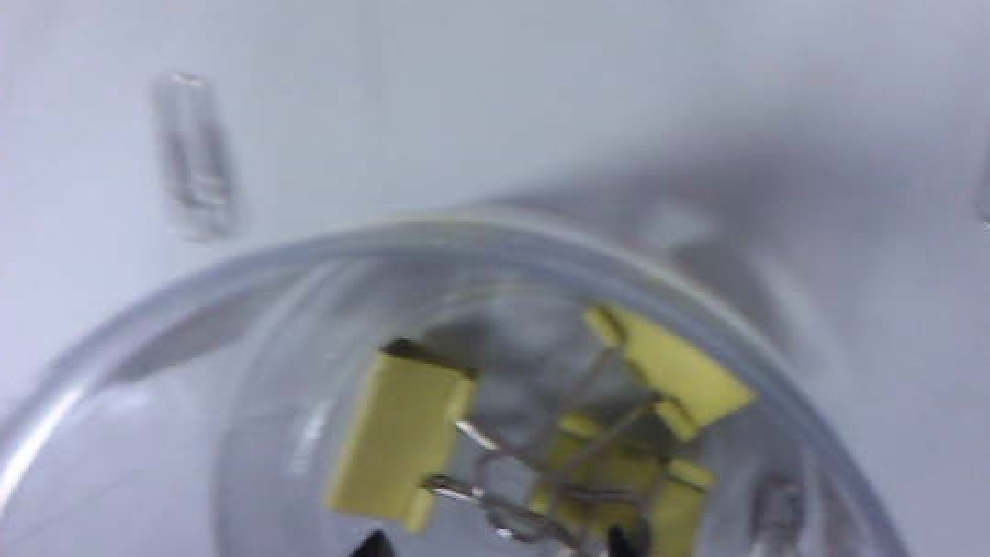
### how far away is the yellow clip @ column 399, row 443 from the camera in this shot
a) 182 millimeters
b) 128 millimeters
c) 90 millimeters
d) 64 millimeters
b) 128 millimeters

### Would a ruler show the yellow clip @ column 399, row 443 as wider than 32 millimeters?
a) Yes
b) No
b) No

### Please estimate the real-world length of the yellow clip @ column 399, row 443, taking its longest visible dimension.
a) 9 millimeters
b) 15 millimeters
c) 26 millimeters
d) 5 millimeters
c) 26 millimeters

